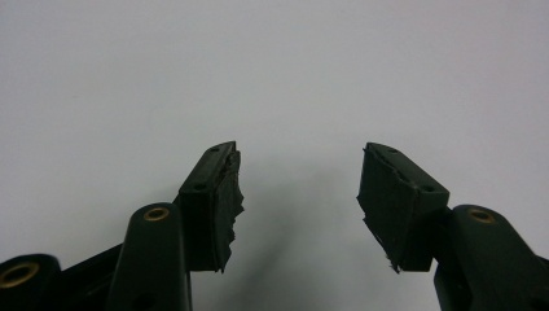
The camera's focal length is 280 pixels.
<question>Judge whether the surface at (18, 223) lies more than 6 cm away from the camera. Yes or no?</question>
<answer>yes</answer>
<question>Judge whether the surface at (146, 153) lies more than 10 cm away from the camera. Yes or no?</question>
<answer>yes</answer>
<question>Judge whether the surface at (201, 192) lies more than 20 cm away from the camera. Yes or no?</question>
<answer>no</answer>
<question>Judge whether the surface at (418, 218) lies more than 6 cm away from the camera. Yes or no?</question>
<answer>yes</answer>
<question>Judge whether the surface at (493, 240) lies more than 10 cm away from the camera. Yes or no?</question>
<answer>no</answer>
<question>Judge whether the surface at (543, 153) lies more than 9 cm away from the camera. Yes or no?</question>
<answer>yes</answer>
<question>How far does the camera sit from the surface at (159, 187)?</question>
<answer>14.4 cm</answer>
